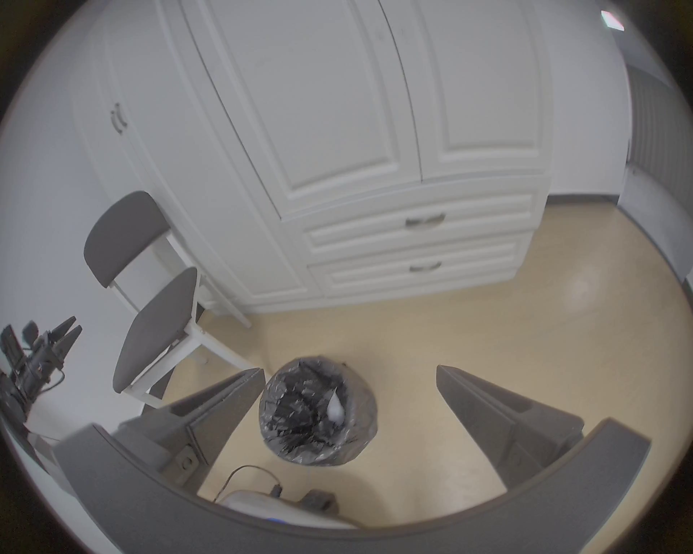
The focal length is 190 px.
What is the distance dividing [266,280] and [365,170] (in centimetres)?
54.6

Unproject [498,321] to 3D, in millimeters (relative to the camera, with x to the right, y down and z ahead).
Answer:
(541, 155, 544)

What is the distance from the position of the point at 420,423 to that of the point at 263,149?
831 mm

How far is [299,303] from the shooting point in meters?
0.823

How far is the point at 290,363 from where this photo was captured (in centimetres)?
41.6

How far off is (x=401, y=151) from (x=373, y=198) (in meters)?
0.131

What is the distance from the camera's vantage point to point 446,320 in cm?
61.9

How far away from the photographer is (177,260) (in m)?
0.669

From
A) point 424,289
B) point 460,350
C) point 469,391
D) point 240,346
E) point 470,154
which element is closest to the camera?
point 469,391

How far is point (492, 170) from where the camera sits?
1.163 feet

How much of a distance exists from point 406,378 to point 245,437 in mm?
610

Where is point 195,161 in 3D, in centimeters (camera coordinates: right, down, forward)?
(-42.6, -32.7, 38.3)

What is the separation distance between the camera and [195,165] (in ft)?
1.278

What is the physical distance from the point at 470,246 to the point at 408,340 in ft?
1.233

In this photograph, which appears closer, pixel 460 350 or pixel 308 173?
pixel 308 173

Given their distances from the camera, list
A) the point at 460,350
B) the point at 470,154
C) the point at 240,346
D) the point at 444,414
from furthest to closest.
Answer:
1. the point at 240,346
2. the point at 460,350
3. the point at 444,414
4. the point at 470,154

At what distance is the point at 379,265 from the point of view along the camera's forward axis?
0.620 metres

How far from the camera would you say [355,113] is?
0.317 metres

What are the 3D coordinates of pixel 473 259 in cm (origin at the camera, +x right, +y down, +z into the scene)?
(43.5, -6.1, 56.2)

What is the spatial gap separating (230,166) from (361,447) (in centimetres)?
73.8

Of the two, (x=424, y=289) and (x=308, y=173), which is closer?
(x=308, y=173)

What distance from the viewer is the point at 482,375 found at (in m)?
0.451

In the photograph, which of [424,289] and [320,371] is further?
[424,289]
